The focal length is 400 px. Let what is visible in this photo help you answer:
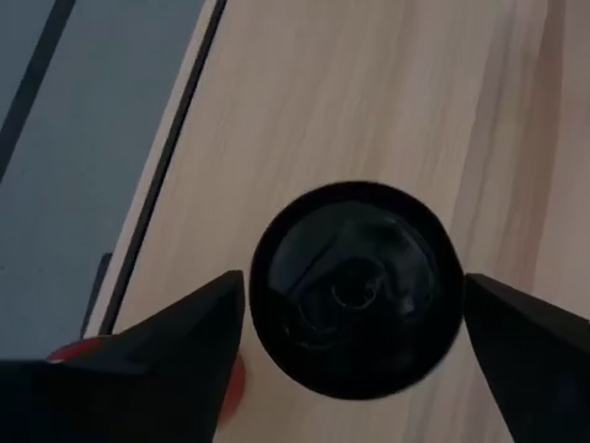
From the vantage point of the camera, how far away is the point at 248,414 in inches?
9.61

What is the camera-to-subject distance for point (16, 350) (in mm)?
1253

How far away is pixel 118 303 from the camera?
0.29m

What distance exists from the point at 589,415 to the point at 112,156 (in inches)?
56.42

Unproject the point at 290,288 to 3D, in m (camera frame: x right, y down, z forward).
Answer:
(-0.001, 0.017, 0.104)

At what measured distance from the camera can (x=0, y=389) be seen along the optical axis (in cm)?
3.7

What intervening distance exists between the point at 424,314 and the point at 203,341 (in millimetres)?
55

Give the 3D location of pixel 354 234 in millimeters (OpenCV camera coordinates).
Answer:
(15, 3, 101)

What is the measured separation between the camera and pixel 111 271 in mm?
305

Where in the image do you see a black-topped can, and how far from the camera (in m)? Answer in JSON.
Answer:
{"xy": [355, 297], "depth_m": 0.099}

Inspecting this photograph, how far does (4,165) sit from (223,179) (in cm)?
142.9

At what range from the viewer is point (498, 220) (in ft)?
0.93

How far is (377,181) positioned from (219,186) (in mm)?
106

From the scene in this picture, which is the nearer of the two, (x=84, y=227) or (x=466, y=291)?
(x=466, y=291)

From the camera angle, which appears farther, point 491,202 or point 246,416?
point 491,202

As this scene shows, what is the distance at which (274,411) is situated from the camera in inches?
9.53

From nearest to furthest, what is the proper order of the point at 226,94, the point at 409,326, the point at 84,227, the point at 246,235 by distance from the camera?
the point at 409,326
the point at 246,235
the point at 226,94
the point at 84,227

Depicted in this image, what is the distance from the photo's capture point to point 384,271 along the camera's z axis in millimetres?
99
